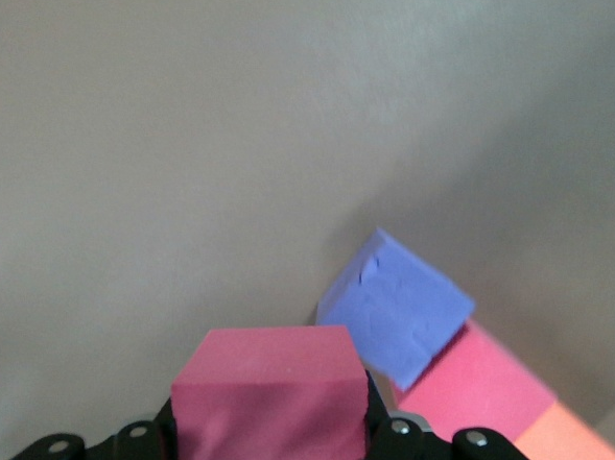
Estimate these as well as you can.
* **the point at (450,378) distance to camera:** 0.207 metres
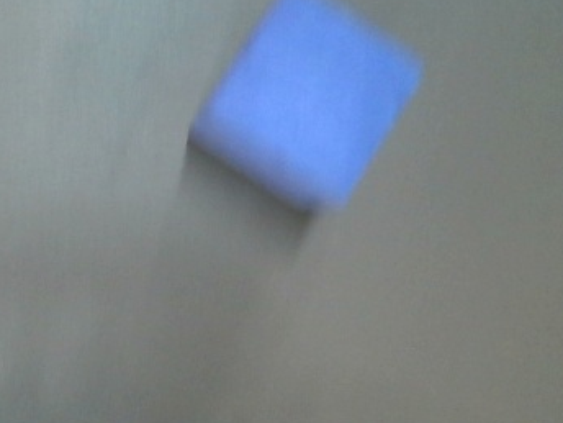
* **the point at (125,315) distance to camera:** 0.274 metres
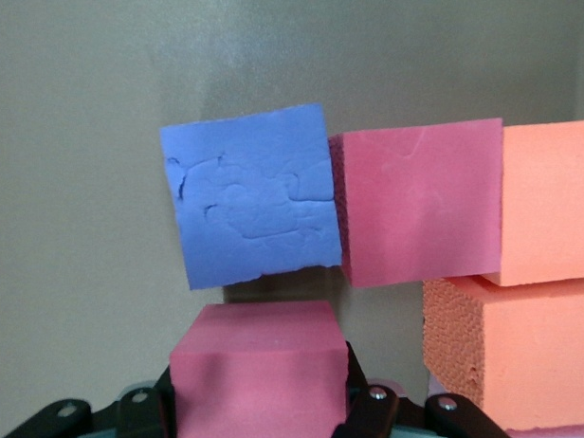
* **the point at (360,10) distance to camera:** 0.181 metres
